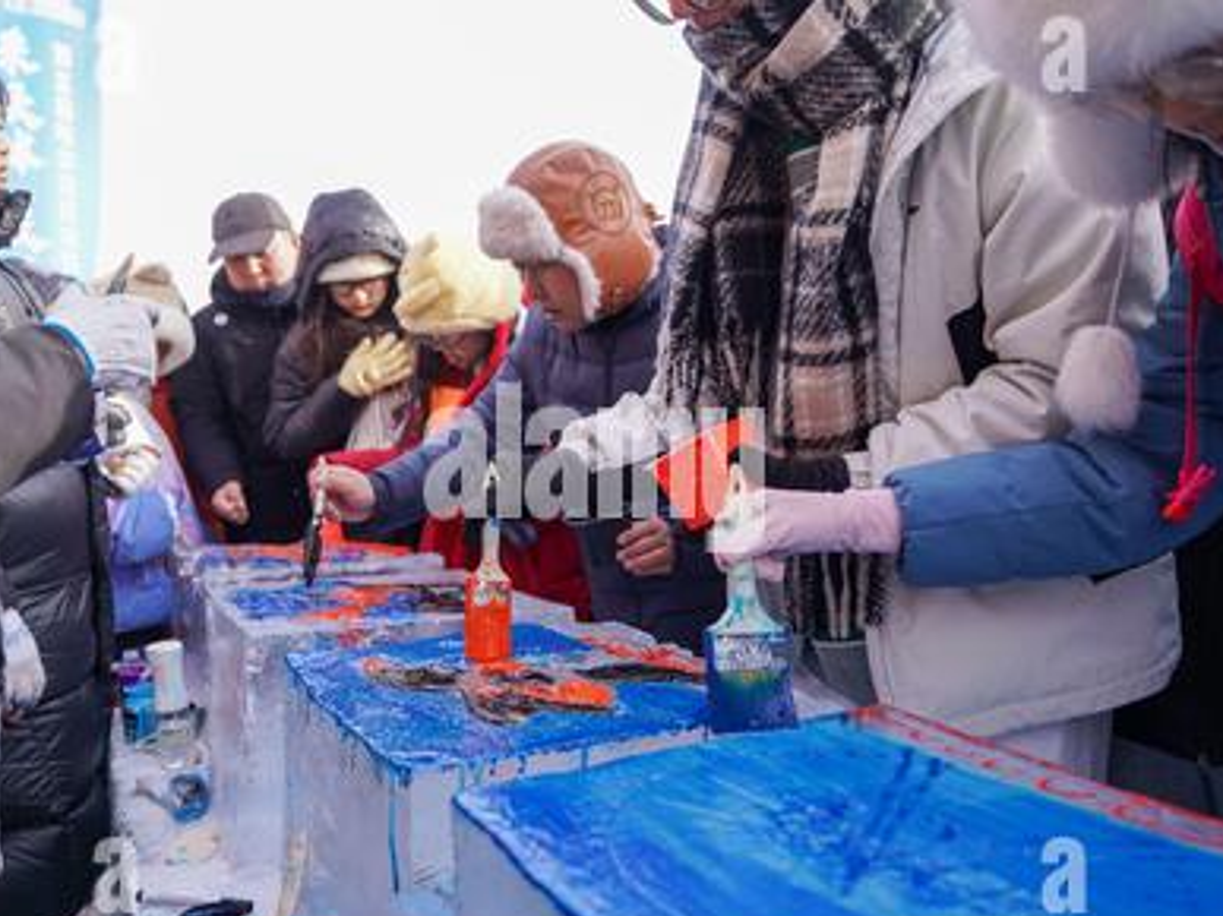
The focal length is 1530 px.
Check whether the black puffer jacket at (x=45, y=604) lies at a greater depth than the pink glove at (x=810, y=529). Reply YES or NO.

YES

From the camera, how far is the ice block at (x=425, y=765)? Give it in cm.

~127.4 centimeters

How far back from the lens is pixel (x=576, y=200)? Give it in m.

~2.469 meters

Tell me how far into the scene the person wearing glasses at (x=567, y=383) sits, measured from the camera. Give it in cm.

~250.2 centimeters

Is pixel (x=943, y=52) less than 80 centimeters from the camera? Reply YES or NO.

NO

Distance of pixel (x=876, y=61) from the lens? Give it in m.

~1.561 meters

